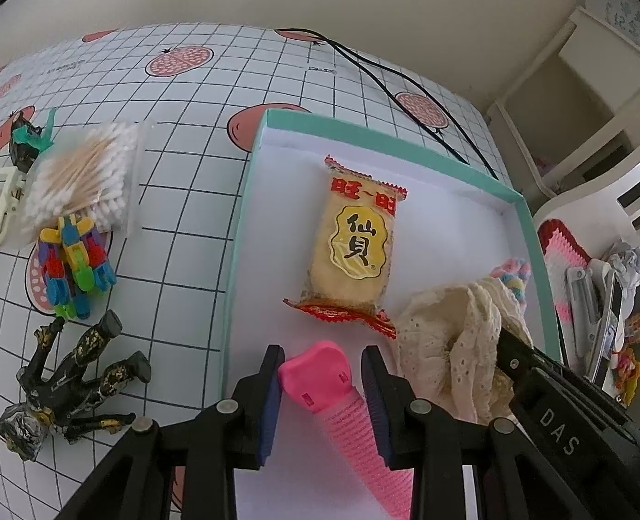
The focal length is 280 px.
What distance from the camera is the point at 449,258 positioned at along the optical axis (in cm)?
17.1

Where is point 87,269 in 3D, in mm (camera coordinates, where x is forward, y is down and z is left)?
(86, 2, 93)

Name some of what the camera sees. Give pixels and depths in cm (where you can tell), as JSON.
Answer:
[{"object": "pink comb", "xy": [345, 407], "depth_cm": 9.1}, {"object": "coloured block toy", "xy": [75, 264]}, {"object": "teal-rimmed tray", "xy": [241, 259]}, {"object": "snack packet", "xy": [354, 245], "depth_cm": 12.5}, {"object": "dark figurine", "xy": [73, 388]}, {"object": "cotton-swab pack", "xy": [84, 174]}]

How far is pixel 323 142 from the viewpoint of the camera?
0.164 meters

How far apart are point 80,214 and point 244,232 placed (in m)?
0.086

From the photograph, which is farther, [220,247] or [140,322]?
[220,247]

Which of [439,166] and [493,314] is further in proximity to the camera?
[439,166]

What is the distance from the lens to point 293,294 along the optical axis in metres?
0.133

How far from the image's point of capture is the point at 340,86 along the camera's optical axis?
0.217 m

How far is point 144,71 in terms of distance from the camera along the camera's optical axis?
0.170 metres

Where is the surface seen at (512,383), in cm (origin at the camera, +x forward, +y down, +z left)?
(11.8, 6.4, -10.5)

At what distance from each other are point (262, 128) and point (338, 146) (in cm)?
5.1

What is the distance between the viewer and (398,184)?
182mm

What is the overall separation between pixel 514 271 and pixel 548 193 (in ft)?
0.653

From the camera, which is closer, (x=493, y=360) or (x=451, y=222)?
(x=493, y=360)

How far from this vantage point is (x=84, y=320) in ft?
0.322

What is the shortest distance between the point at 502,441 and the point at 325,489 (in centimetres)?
8.8

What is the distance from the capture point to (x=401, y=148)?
170mm
